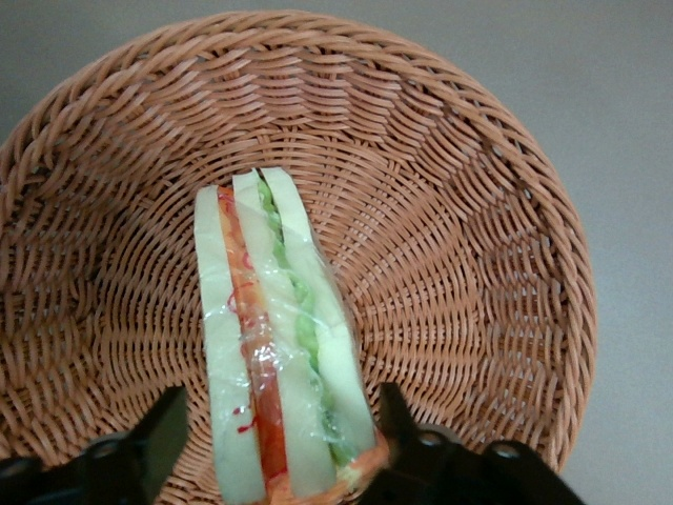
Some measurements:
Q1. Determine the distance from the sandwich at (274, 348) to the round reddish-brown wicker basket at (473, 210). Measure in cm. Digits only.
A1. 13

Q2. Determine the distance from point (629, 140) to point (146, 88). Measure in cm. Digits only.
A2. 26

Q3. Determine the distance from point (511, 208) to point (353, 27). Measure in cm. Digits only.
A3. 11

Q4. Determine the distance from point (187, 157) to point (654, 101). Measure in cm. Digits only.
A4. 26

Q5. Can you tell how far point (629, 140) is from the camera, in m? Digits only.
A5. 0.23

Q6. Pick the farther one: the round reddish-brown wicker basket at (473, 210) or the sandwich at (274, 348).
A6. round reddish-brown wicker basket

